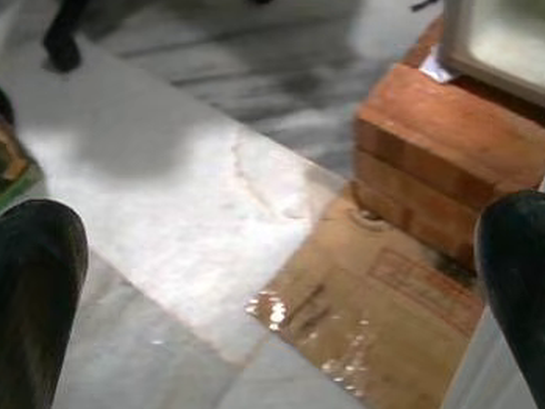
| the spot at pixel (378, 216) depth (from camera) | 33.6 inches. |
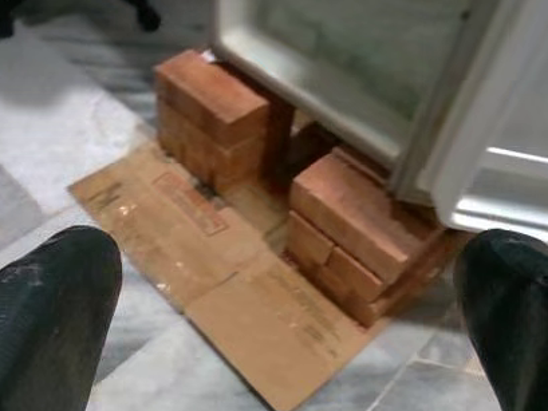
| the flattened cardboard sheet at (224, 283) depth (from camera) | 36.3 inches. |
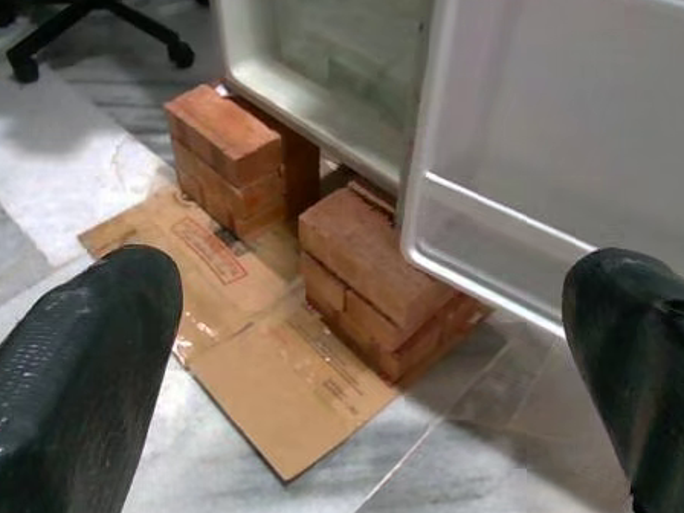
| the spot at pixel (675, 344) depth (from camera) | 2.8 inches. |
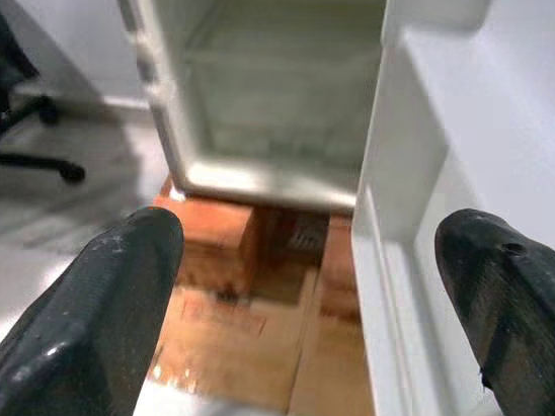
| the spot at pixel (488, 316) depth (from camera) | 3.1 inches. |
